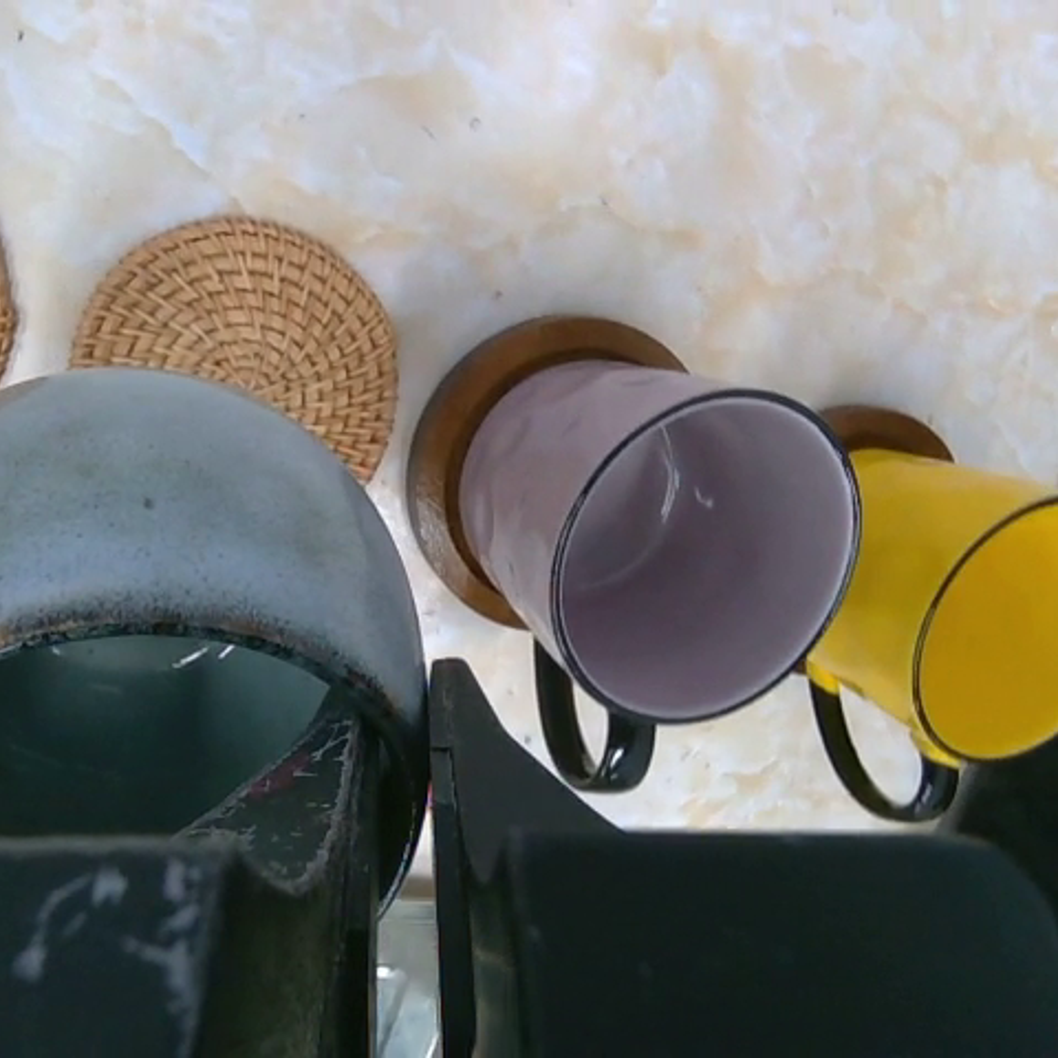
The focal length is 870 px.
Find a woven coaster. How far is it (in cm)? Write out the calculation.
Position in the image: (243, 303)
Edges: (113, 269), (396, 382)
Apparent size = √((396 − 113)² + (382 − 269)²) = 305 px
Real size ≈ 8.7 cm
Distance = focal length × real size / apparent size = 870 × 8.7 / 305 = 24.8 cm
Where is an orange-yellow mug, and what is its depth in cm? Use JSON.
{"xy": [981, 627], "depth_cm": 30.7}
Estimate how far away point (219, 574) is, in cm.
9.9
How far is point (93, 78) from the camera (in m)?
0.227
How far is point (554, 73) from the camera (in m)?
0.261
